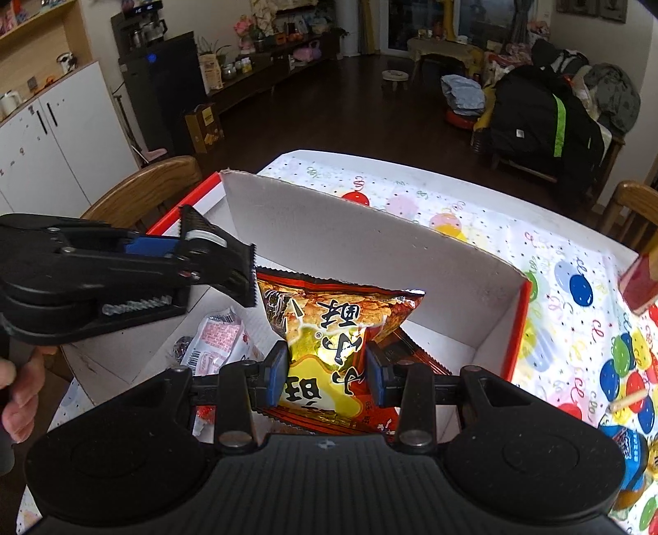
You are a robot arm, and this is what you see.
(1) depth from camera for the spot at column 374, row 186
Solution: 1.3 ft
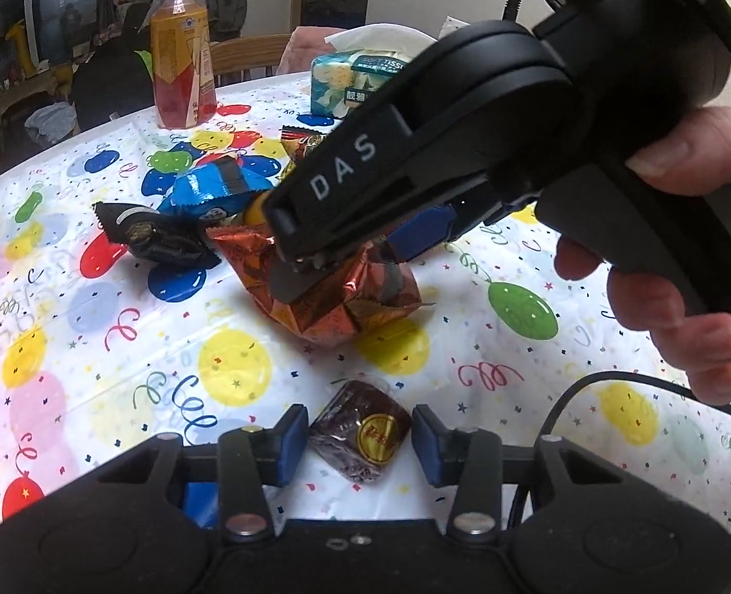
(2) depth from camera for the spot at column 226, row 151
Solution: 1.1 ft
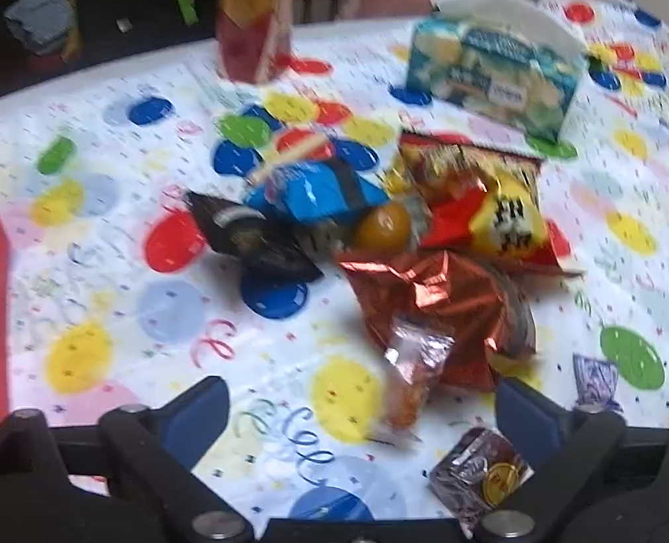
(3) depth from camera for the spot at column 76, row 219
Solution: 1.0 ft
